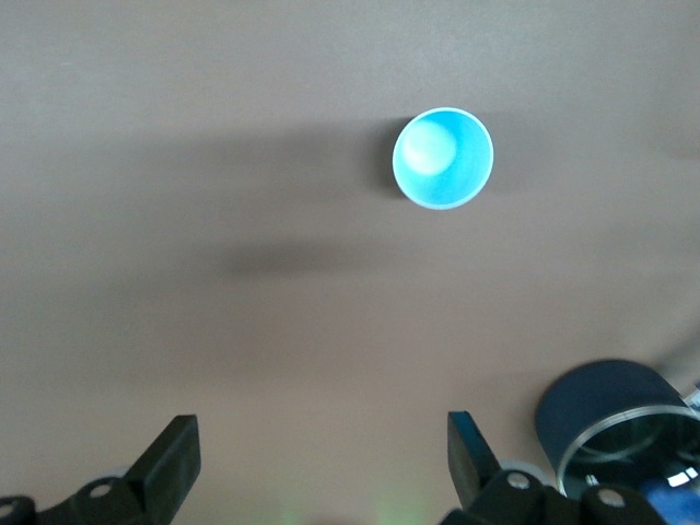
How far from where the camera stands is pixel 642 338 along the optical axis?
0.46 meters

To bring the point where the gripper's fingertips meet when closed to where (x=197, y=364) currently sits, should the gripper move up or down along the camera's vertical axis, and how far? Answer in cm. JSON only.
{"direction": "down", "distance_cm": 5.9}

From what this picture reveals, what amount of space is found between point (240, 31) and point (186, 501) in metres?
0.59

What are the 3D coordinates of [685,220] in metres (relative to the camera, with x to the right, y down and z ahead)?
(0.327, -0.043, 0.412)

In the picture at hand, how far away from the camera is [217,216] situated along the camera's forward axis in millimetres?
427

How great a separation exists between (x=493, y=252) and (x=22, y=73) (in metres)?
0.48

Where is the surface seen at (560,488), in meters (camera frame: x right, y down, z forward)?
(0.215, 0.232, 0.435)

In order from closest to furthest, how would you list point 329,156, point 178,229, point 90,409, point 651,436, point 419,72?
point 419,72 < point 329,156 < point 178,229 < point 651,436 < point 90,409

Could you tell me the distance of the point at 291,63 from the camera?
1.223 ft

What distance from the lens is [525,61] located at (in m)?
0.36

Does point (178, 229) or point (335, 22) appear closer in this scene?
point (335, 22)

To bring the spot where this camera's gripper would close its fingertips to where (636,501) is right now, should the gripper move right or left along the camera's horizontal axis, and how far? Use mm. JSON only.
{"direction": "right", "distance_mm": 74}

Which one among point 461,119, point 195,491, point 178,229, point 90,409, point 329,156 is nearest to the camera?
point 461,119

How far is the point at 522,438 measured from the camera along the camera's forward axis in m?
0.52

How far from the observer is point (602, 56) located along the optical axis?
361mm

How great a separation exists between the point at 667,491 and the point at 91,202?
0.62m

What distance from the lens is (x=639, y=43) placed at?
35.6cm

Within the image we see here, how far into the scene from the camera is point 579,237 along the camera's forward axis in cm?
42.2

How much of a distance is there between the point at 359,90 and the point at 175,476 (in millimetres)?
339

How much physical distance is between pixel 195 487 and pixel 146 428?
0.369 feet

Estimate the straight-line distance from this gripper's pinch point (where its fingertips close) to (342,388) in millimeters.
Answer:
349

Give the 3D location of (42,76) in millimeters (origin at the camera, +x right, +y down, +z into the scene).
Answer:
(-284, -172, 383)

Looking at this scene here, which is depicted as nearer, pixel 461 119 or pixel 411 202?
pixel 461 119

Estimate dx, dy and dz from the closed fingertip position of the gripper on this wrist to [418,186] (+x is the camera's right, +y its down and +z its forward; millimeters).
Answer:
(70, -130, 219)

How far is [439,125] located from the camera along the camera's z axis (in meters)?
0.38

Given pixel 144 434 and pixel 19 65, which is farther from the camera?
pixel 144 434

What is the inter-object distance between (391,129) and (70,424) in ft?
1.77
